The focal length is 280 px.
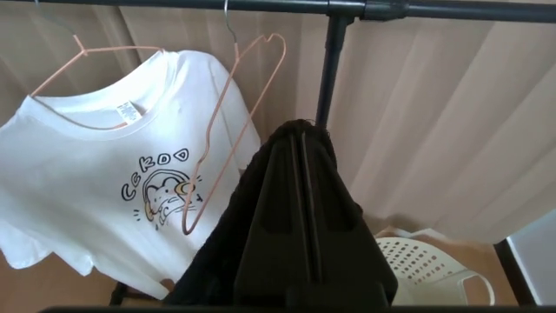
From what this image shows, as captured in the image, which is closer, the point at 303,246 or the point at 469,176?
the point at 303,246

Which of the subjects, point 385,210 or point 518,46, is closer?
point 518,46

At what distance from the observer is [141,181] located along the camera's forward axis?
610mm

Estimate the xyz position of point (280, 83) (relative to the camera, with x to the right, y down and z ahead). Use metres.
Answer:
(0.005, -0.193, 0.740)

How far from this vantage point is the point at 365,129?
834 mm

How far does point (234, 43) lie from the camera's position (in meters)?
0.63

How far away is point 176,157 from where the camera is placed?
633 mm

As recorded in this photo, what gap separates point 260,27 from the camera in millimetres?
639

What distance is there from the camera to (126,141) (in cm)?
52.3

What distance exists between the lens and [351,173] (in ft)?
3.32

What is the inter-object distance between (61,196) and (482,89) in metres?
0.93

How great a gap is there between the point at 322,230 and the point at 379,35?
25.47 inches

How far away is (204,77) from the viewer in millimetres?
562

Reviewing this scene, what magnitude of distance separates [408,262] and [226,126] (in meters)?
0.95

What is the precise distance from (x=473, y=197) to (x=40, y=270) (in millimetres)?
1871

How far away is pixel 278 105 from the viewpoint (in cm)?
80.0

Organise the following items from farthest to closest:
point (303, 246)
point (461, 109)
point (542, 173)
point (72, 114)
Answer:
point (542, 173) → point (461, 109) → point (72, 114) → point (303, 246)

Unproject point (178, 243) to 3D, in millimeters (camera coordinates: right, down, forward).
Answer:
(-291, 253, 828)

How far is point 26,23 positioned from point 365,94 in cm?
82.9

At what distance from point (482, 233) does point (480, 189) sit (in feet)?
1.31

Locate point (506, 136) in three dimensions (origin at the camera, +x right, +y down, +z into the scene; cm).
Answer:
(65.5, -6.1, 81.5)

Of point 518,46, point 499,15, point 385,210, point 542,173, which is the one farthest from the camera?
point 385,210
